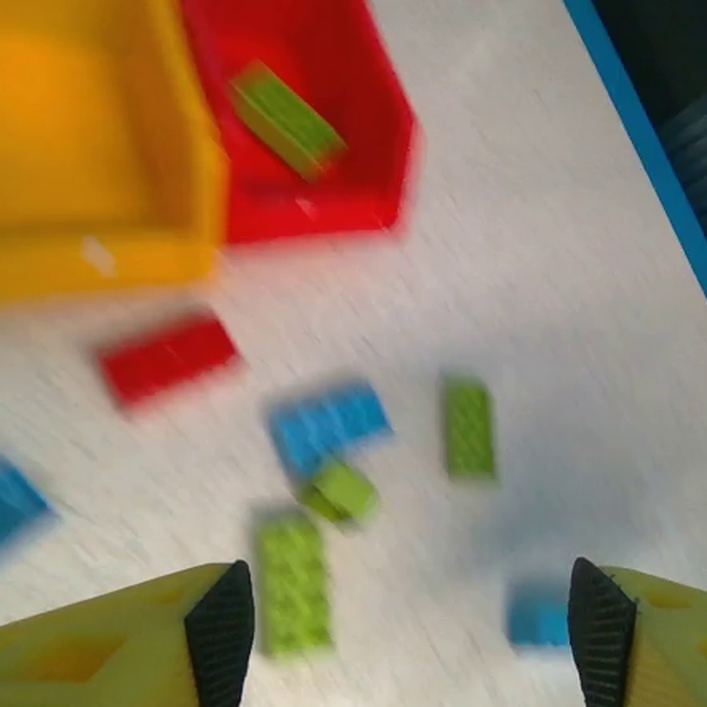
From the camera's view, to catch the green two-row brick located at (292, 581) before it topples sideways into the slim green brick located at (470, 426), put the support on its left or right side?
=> Right.
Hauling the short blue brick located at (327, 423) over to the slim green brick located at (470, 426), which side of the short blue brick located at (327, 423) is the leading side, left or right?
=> Right.
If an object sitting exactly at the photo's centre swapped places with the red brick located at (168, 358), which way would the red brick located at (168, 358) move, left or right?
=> Right.
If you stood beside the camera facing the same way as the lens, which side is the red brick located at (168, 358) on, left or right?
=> Left.
